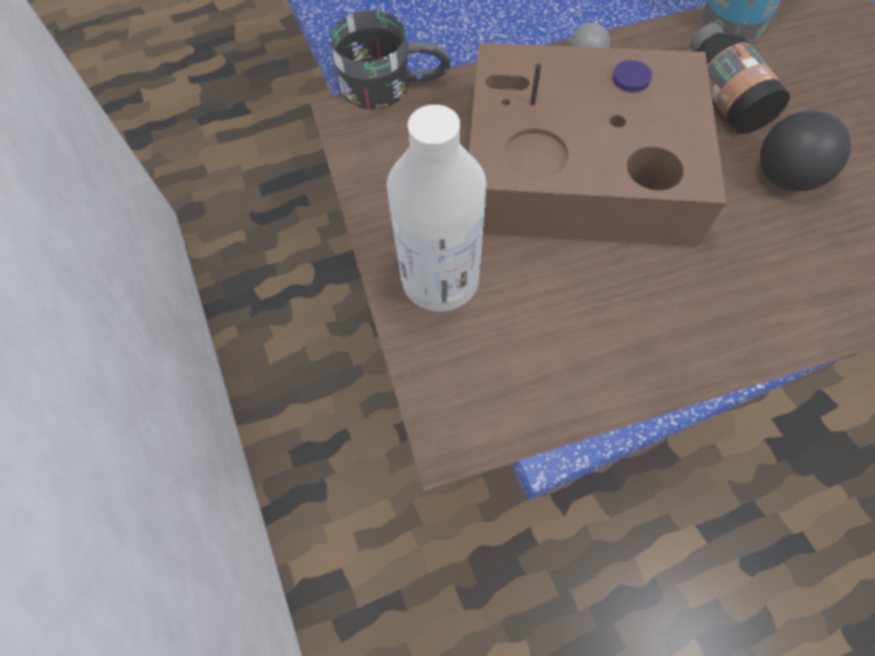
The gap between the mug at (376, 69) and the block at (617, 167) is 3 centimeters.
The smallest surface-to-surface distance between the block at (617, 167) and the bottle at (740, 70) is 2 centimeters.
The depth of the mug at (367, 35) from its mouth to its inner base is 5 centimeters.
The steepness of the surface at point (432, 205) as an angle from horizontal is 60 degrees.
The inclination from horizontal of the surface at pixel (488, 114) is 0 degrees.
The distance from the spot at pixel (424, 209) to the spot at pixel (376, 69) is 24 centimeters.
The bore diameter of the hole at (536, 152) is 5 centimeters.
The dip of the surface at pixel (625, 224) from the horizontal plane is 90 degrees.
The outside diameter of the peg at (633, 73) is 3 centimeters.
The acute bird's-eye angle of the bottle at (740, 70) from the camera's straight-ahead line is 15 degrees.
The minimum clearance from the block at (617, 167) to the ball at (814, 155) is 5 centimeters.
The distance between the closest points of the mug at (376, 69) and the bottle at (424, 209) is 17 centimeters.
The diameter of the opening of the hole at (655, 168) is 4 centimeters.
